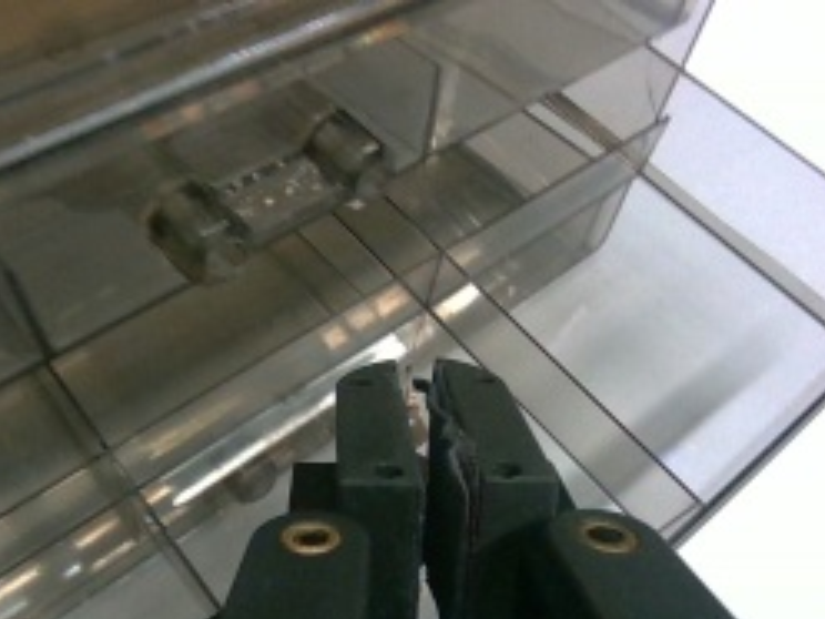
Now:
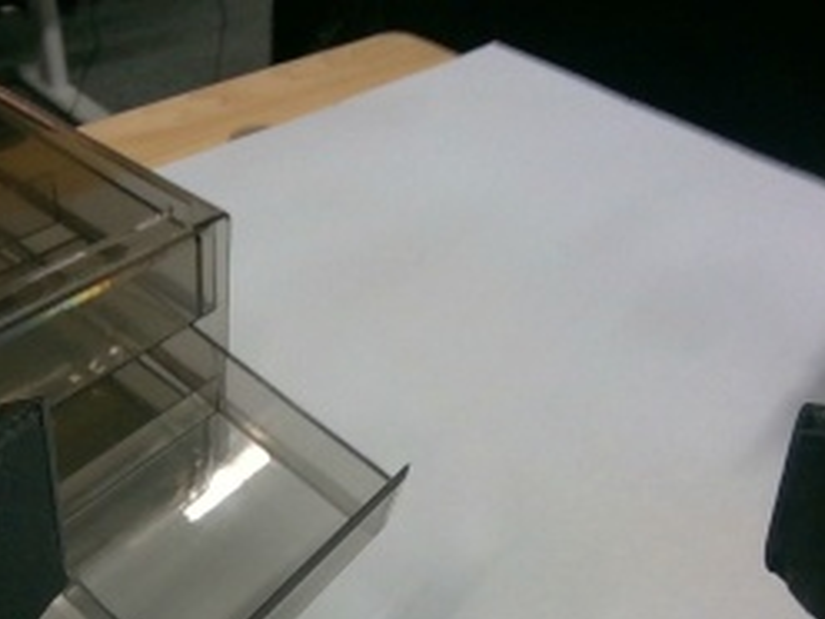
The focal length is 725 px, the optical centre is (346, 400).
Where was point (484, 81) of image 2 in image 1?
out of view
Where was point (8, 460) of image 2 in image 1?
on the gripper
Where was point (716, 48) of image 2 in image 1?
out of view
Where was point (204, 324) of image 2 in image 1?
[667, 42]
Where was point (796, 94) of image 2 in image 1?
out of view
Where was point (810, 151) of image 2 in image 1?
out of view
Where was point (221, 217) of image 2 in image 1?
out of view
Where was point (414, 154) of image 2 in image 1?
out of view
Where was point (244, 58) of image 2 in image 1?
out of view
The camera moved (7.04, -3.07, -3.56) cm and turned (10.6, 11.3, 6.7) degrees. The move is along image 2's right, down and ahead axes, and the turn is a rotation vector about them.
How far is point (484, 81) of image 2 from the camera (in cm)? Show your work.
Same point in image 1: out of view, so can't triangulate
Depth ≈ 54.1 cm
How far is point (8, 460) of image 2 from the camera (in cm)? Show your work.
Same point in image 1: it moves with the camera, so can't triangulate
Depth ≈ 7.5 cm
